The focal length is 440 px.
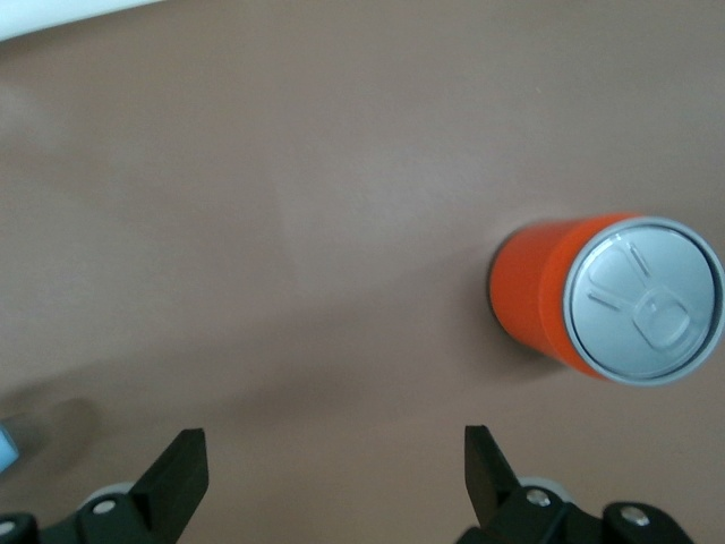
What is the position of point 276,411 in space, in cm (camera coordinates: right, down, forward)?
(-12.6, 19.7, 62.4)

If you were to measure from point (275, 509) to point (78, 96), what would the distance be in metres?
0.635

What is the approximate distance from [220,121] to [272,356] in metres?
0.329

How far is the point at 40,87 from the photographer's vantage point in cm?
57.8

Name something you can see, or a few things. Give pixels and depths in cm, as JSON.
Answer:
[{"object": "can", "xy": [611, 297], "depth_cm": 42.6}]

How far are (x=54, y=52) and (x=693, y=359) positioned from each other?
2.767 ft

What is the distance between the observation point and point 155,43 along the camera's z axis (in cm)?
57.9

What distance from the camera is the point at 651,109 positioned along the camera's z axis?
61.0cm

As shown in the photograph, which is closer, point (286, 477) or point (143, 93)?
point (143, 93)

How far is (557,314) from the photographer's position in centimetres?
43.7

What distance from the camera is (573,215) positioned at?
61.9 centimetres

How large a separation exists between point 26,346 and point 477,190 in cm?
66.3

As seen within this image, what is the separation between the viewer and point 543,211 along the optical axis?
24.28 inches

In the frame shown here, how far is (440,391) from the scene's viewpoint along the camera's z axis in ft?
2.073

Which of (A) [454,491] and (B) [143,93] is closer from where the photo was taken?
(B) [143,93]

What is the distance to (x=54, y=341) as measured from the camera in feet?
1.981

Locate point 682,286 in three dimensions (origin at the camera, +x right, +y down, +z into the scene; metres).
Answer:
(0.314, 0.012, 0.429)
